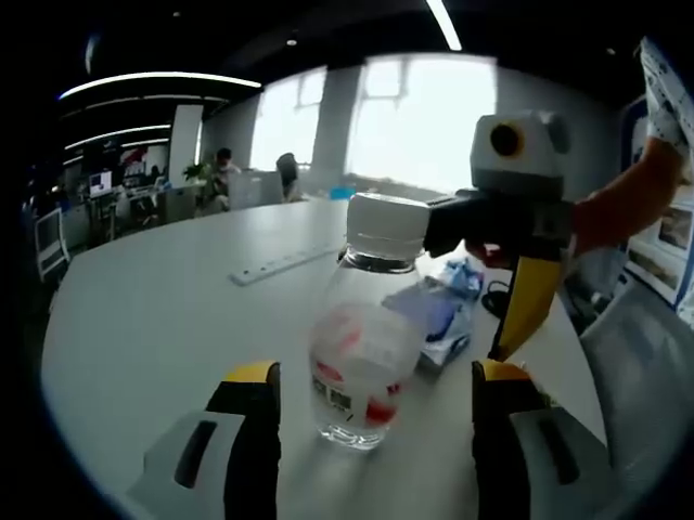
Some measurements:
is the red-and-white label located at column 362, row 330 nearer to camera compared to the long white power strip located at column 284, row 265 yes
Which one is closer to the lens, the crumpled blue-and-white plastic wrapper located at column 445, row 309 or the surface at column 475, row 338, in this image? The surface at column 475, row 338 is closer to the camera.
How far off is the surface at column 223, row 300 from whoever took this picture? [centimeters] Somewhere near 28.8 cm.
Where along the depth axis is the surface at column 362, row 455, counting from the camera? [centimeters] 13.5 cm from the camera.
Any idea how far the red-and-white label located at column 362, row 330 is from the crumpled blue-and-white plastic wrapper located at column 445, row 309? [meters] It's about 0.284 m.
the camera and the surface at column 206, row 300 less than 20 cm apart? no
